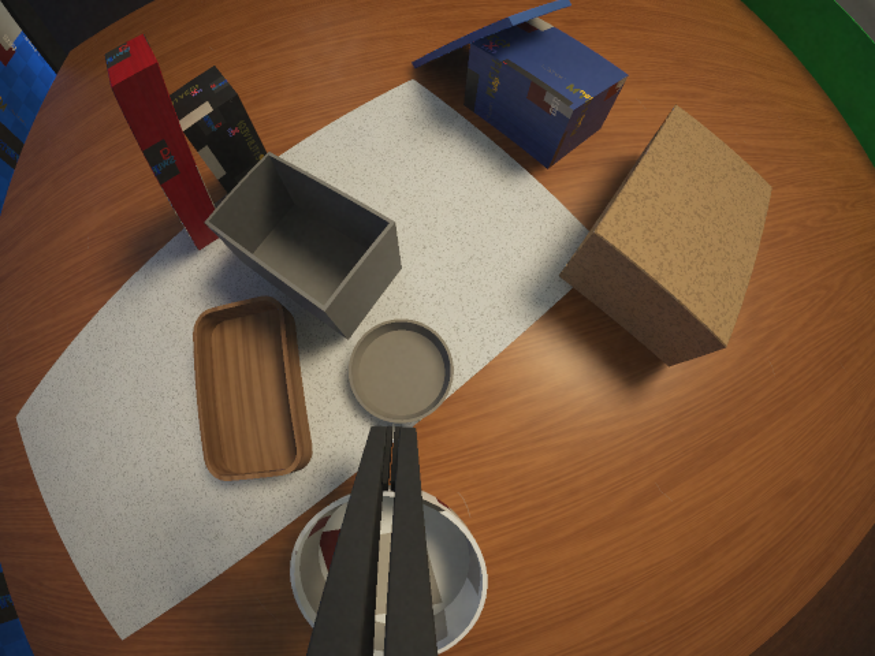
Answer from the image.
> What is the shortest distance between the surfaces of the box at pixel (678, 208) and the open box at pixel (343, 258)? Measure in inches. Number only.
3.9
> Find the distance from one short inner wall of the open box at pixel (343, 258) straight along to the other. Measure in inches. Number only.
3.5
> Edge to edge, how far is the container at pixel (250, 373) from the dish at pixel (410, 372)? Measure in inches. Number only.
1.2
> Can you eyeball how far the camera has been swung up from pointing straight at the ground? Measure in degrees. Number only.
15
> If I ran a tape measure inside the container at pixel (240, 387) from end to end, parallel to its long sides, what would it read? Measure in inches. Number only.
3.8
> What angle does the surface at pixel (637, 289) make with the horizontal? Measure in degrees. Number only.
90
